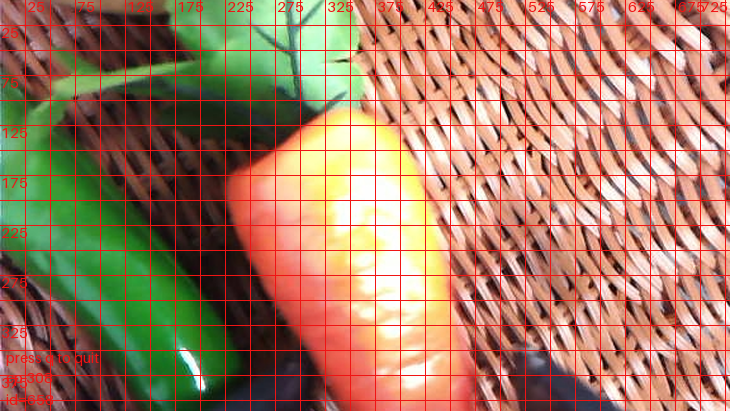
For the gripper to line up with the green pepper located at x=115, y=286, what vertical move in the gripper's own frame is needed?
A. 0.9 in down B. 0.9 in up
B. 0.9 in up
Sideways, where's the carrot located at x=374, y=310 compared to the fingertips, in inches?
0.3 in left
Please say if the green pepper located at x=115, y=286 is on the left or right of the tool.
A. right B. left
B. left
